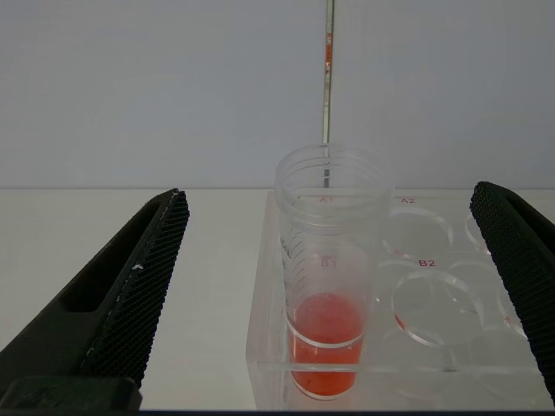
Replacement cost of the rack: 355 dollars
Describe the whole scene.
A clear plastic tube holding some red liquid stands in a transparent rack on a white surface. Two dark gripper fingers with textured pads reach in from the left and right. A thin upright rod is visible behind the tube, against a plain pale wall.

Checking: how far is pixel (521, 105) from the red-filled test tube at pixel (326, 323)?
0.207 meters.

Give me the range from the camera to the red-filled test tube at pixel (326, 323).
0.130 meters.

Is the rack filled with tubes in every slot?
No, most slots are empty.

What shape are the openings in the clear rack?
The openings are round.

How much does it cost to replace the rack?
Replacing the rack costs 355 dollars.

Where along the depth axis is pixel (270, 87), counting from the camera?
0.240 meters.

